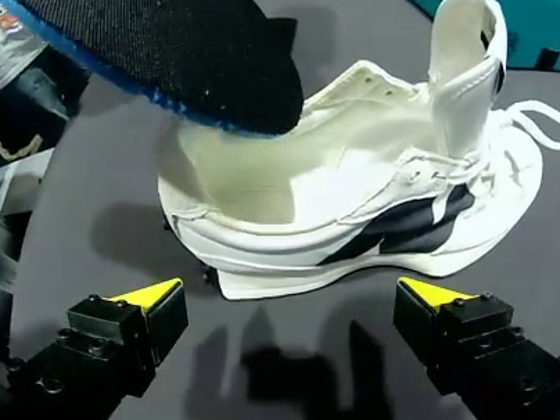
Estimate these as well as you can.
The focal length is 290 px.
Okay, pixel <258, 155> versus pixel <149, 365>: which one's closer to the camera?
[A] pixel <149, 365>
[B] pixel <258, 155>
A
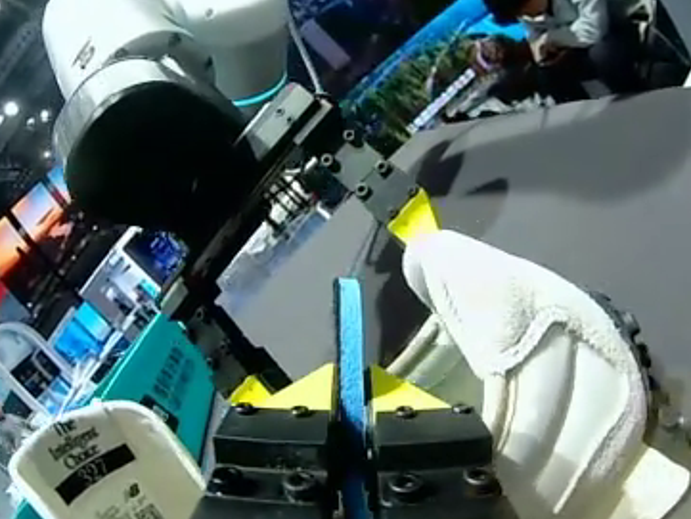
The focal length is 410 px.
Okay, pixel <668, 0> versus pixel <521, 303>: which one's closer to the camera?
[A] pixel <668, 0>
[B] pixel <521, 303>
B
